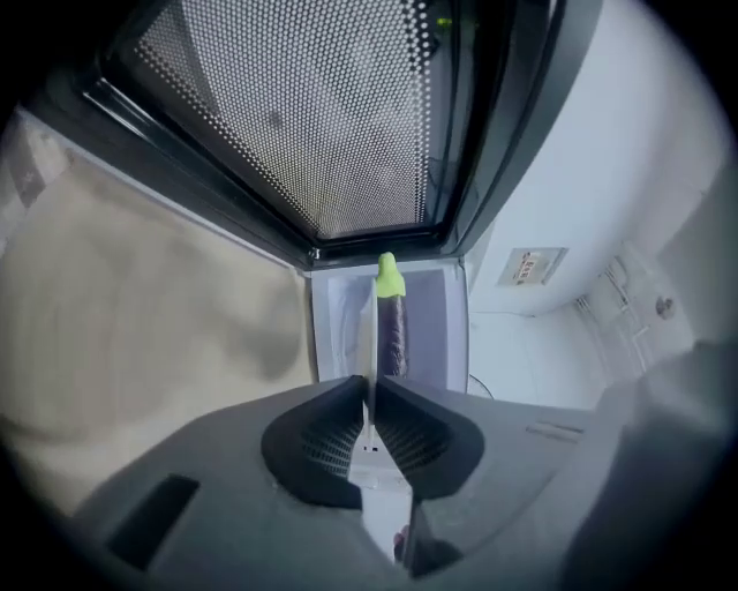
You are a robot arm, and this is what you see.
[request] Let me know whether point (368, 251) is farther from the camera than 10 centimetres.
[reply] Yes.
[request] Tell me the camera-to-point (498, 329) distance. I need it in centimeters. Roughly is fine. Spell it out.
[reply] One hundred forty-seven centimetres.
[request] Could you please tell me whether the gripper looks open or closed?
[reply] Nearly closed, gripping something thin
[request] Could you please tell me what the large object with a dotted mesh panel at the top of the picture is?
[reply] It looks like an open microwave door with a perforated mesh window.
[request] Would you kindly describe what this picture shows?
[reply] A wide-angle view from behind a dark-tipped gripper shows it holding a thin, pale object in front of an open microwave-like appliance, with a purple eggplant with a green top just beyond the fingertips and white walls to the right.
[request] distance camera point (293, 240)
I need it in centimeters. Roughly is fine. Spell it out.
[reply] Eighteen centimetres.
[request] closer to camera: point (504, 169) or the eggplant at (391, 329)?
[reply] Point (504, 169).
